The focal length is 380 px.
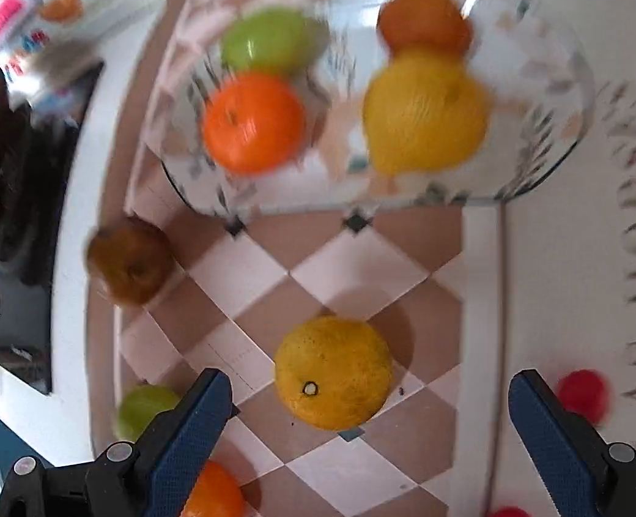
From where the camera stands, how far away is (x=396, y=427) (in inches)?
7.43

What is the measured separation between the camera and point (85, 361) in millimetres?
298

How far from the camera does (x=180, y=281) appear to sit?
0.260 m

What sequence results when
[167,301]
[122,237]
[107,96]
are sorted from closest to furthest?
[122,237] < [167,301] < [107,96]

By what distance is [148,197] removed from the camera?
0.944 feet

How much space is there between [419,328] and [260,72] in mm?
169

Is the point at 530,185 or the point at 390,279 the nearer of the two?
the point at 530,185

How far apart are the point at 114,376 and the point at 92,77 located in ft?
1.172

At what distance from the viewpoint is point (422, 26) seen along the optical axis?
0.163 m

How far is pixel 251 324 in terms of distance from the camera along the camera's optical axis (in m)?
0.232

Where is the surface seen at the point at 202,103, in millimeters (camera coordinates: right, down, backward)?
(-90, -116, -260)

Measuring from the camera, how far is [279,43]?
7.90 inches

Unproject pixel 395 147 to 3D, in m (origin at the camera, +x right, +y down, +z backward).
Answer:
(0.033, -0.050, -0.161)

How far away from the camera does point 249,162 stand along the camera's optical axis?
0.202m

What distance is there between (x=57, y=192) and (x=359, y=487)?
414 millimetres

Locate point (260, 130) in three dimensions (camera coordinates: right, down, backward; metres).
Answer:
(-0.032, -0.067, -0.190)

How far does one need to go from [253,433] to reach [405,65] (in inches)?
8.80

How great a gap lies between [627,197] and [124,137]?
401mm

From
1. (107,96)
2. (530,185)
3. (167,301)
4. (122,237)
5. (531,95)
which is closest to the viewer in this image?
(530,185)

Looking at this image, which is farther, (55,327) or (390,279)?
(55,327)

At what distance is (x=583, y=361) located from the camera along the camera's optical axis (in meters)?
0.156

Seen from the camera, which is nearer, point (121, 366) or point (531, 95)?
point (531, 95)

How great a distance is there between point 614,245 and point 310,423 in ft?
0.599
